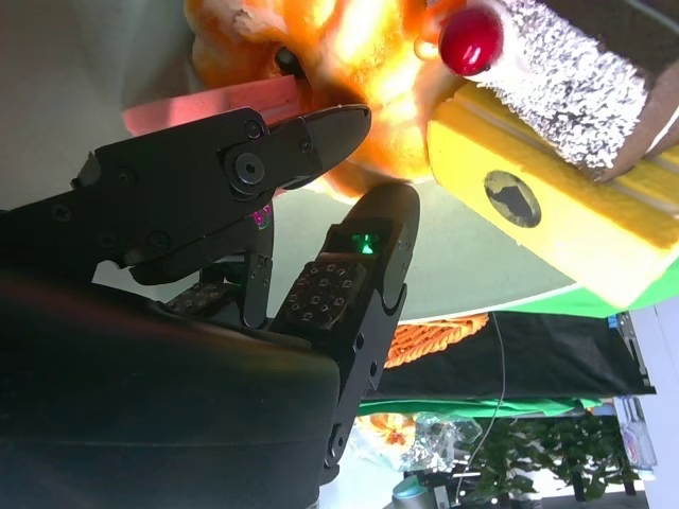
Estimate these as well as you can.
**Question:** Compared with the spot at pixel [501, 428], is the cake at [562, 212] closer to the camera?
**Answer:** Yes

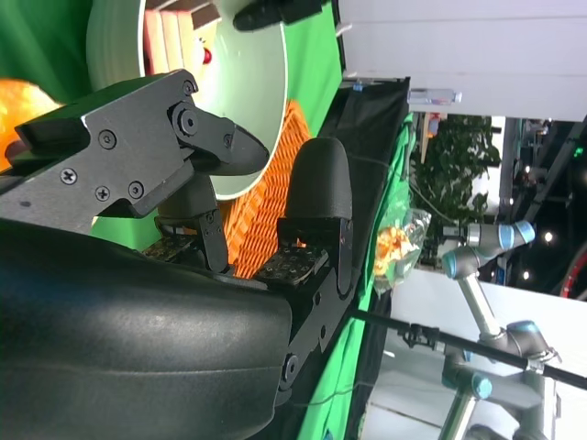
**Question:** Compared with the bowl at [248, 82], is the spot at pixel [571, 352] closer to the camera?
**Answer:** No

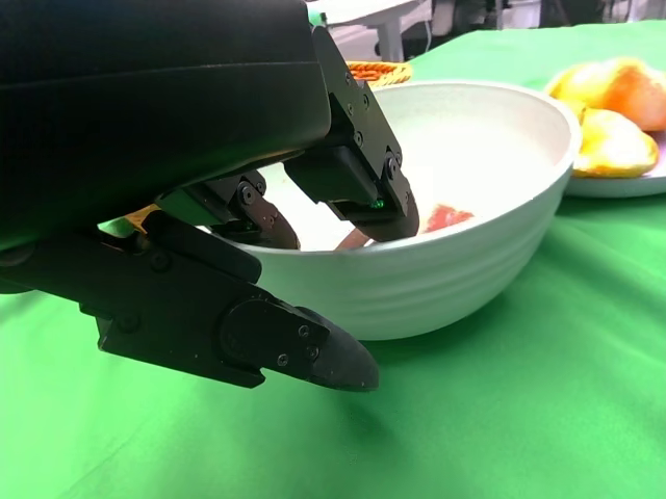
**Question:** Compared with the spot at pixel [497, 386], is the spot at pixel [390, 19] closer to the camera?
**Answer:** No

